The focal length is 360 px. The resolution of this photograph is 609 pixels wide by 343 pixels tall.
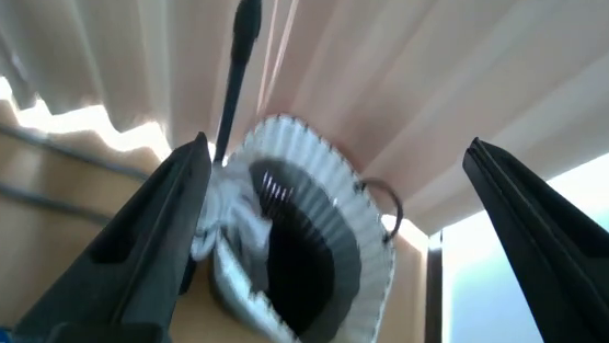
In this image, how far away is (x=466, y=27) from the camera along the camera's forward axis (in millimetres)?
634

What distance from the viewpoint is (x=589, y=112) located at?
65.2 cm

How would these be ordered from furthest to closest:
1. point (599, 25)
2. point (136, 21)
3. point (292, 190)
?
point (292, 190) > point (136, 21) > point (599, 25)

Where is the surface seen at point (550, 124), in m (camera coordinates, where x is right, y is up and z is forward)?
(0.501, 0.096, 0.705)

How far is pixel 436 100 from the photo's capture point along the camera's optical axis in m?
0.773

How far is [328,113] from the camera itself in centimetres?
92.8

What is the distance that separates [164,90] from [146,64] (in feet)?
0.298

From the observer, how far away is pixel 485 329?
3.095 feet

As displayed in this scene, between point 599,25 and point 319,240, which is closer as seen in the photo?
point 599,25

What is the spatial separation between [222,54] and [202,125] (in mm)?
308

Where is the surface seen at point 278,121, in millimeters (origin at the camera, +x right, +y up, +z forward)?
(-60, 118, 830)

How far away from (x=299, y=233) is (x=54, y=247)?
62.9 centimetres

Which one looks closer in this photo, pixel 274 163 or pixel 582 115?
pixel 582 115

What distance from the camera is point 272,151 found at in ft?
2.880

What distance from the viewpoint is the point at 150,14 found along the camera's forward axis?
71.4 cm

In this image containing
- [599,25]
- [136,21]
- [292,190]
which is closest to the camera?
[599,25]

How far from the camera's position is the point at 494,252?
3.207 feet

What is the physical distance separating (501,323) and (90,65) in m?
1.212

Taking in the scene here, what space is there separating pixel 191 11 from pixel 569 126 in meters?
0.788

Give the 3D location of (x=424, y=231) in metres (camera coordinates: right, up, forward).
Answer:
(0.409, -0.206, 1.208)

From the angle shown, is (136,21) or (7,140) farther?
(7,140)

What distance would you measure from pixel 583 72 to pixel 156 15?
2.653 feet

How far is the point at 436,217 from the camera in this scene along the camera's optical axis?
1126 mm
